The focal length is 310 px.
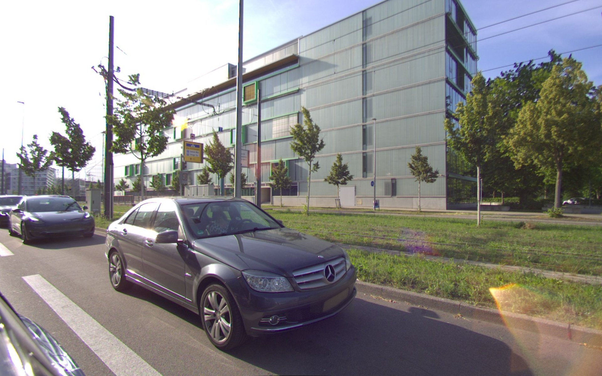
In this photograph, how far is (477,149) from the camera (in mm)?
13800

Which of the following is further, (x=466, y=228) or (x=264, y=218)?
(x=466, y=228)

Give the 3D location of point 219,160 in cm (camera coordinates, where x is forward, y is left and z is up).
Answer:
(2700, 662, 220)

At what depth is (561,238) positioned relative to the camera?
10.2m

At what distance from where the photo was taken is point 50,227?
9.41 metres

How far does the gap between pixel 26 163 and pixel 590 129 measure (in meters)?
43.1

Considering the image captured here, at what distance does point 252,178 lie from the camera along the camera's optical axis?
5672 cm

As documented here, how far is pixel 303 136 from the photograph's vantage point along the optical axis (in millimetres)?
19751

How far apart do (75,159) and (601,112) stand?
3362 centimetres

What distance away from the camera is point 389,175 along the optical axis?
39.3m

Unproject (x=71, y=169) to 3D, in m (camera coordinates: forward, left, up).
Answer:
(19.40, 13.97, 1.02)

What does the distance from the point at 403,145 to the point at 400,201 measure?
21.9 feet

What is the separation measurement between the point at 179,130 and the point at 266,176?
101 feet

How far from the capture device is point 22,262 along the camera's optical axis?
690 cm

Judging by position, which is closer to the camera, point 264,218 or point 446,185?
point 264,218

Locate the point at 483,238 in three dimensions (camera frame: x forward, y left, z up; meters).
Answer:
(9.99, -5.99, -1.62)

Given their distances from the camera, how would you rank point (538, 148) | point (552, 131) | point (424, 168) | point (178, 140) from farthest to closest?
point (178, 140)
point (424, 168)
point (538, 148)
point (552, 131)

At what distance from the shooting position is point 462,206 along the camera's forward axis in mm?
39956

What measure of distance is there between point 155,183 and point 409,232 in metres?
68.4

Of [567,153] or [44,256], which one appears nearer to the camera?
[44,256]

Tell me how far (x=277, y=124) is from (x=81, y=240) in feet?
145

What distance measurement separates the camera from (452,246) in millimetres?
8314

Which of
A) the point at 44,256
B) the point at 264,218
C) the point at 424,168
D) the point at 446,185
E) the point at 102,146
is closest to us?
the point at 264,218
